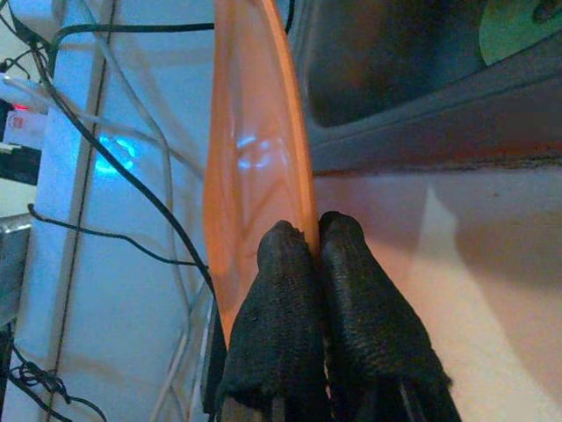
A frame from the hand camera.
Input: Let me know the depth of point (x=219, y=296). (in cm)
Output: Depth: 27.0 centimetres.
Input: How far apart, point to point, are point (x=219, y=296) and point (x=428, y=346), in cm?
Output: Somewhere around 22.6 centimetres.
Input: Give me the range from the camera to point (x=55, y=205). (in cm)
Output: 37.7 centimetres.
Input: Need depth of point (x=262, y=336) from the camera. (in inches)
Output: About 2.4 inches from the camera.
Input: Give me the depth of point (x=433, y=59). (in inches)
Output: That's 14.2 inches.
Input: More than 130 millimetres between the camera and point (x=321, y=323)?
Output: Nope
